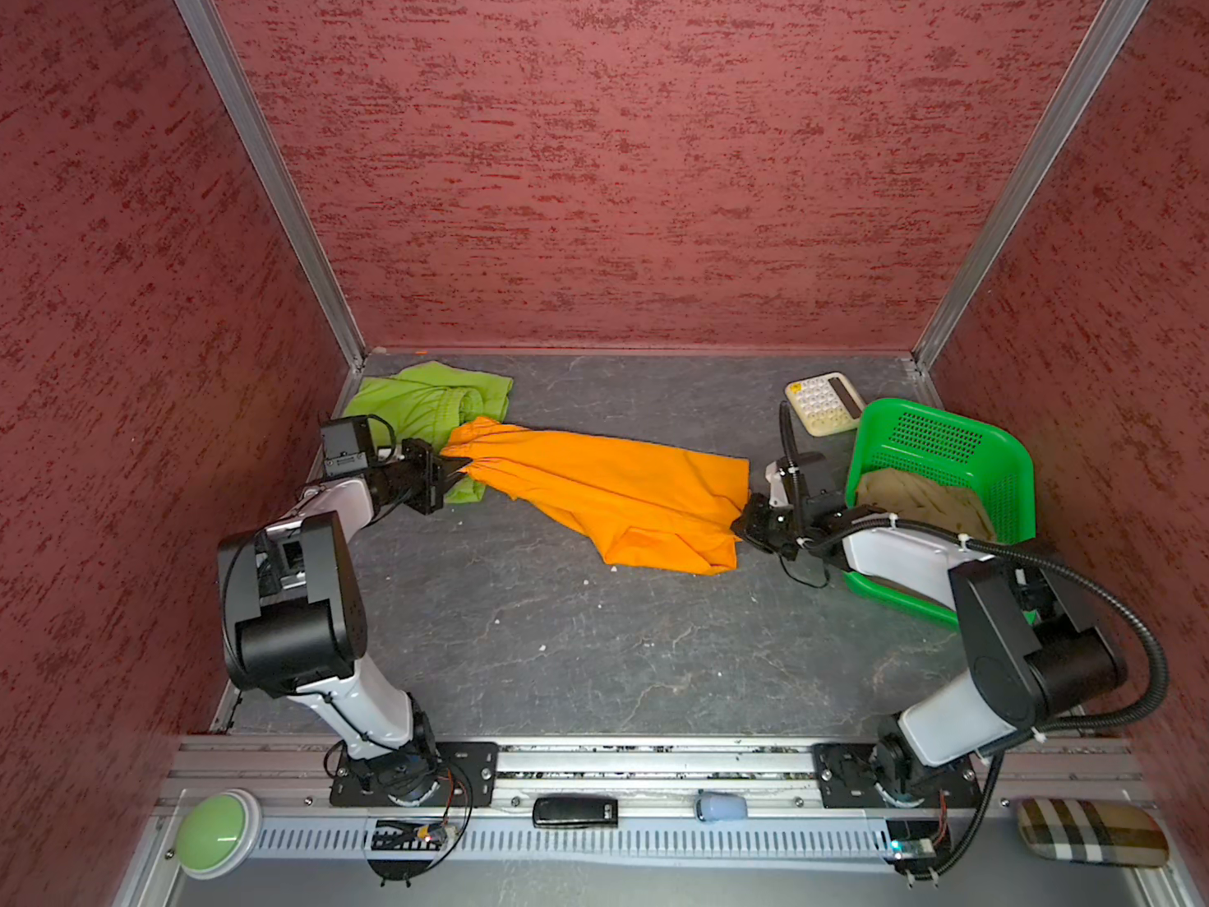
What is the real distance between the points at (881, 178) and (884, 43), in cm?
21.3
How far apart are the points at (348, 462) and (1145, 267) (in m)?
1.058
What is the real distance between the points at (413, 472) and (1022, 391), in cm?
99.5
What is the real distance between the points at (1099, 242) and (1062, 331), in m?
0.134
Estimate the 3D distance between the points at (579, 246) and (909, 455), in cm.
71.1
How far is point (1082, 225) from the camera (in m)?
0.881
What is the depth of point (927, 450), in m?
1.076
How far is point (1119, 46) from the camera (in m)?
0.815
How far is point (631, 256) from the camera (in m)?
1.098
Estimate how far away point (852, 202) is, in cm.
101.8
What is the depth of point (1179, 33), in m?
0.732
